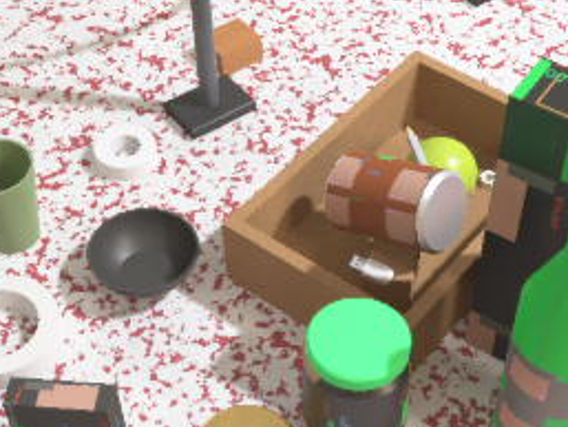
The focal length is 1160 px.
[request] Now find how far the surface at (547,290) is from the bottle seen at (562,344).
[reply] 3.9 centimetres
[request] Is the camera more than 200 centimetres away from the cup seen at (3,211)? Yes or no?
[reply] no
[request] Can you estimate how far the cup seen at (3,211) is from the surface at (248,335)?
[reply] 24.8 centimetres
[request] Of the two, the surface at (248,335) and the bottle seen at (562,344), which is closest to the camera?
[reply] the bottle seen at (562,344)
